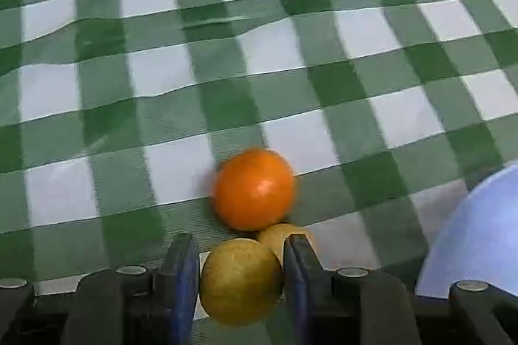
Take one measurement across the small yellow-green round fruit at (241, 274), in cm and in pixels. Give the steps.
Real span ≈ 2.3 cm
Endpoints: (241, 238), (241, 325)
Apparent span = 325 - 238 = 87 px
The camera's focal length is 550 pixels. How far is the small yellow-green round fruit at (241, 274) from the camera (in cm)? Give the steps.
Depth = focal length * real span / apparent span = 550 * 2.3 / 87 = 14.5 cm
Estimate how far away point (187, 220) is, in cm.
25.7
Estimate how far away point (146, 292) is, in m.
0.11
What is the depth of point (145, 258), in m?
0.24
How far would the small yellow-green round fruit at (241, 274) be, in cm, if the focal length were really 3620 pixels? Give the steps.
Depth = focal length * real span / apparent span = 3620 * 2.3 / 87 = 95.7 cm
